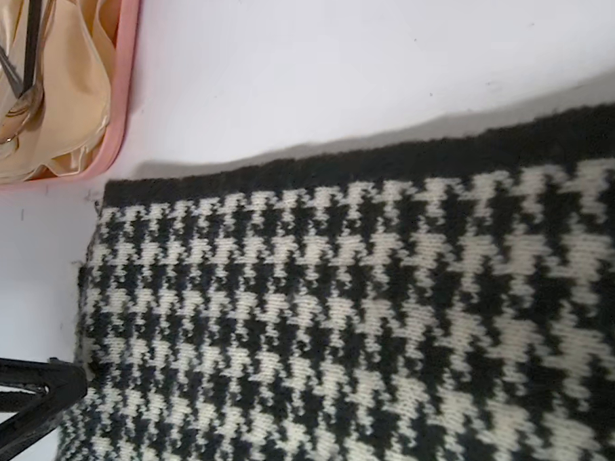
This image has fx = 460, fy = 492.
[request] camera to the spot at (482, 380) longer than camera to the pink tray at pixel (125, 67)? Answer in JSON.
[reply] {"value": false}
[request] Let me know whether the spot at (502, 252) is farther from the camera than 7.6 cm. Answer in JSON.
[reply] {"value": true}
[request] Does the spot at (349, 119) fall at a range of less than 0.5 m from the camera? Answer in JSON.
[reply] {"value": true}
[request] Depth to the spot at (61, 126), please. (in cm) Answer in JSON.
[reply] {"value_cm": 36.4}
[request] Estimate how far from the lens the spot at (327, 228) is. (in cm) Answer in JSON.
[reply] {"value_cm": 21.3}
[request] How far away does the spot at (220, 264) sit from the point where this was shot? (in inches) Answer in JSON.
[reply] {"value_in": 9.9}
